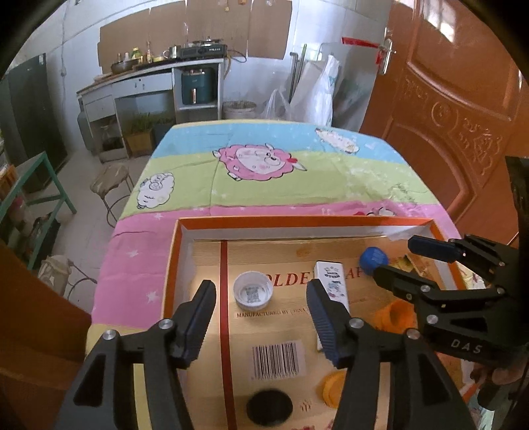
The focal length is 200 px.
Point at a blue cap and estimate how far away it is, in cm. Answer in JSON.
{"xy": [372, 257], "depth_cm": 17.3}
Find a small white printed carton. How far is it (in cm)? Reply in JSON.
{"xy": [332, 281], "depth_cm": 15.4}
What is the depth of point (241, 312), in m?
0.145
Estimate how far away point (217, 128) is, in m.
0.358
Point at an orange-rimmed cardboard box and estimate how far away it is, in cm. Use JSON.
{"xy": [297, 221], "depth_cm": 17.6}
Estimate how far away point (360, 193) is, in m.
0.258
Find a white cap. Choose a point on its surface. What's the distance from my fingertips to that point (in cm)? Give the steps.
Where the fingertips would meet: pixel (262, 284), depth ≈ 13.1 cm
White cap: pixel (253, 292), depth ≈ 15.0 cm
Ahead = object depth − fingertip depth = 15.0 − 13.1 = 1.9 cm
Right of the fingertips ≈ -0.7 cm
Down from the fingertips ≈ 1.2 cm
Distance = √(ahead² + right² + down²) = √(1.9² + (-0.7)² + 1.2²) = 2.4 cm
